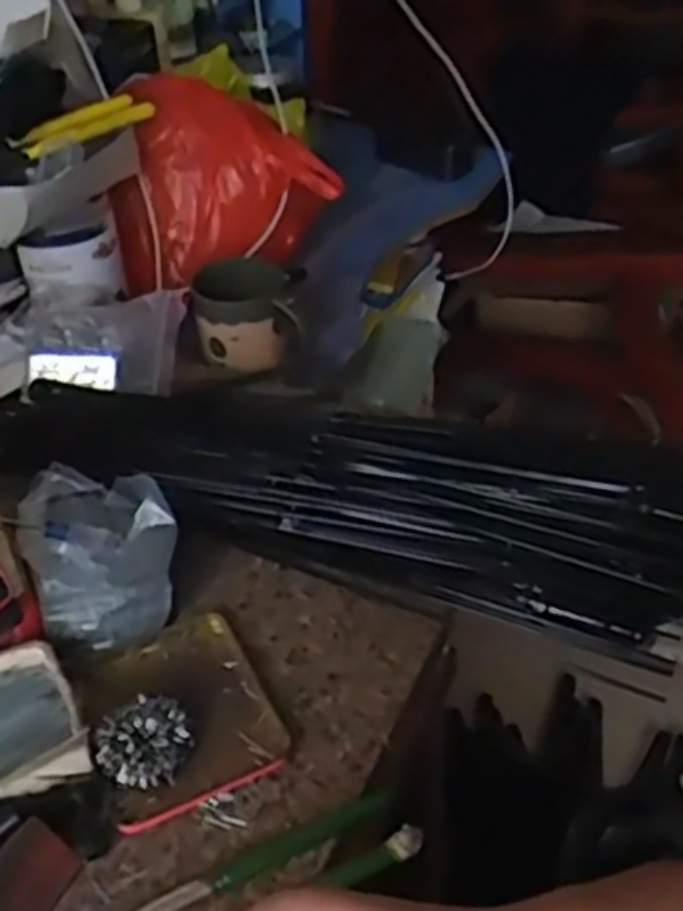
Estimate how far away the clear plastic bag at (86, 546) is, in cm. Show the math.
Opposite edges: (93, 480), (93, 649)
Real span ≈ 10.8 cm
Span in the image = 649 - 480 = 169 px
Focal length ≈ 960 px
Depth = focal length · real span / span in the image = 960 · 10.8 / 169 = 61.3 cm
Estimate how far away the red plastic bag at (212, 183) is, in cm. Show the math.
Opposite edges: (108, 190), (343, 189)
Real span ≈ 23.6 cm
Span in the image = √((343 - 108)² + (190 - 189)²) = 235 px
Depth = focal length · real span / span in the image = 960 · 23.6 / 235 = 96.4 cm
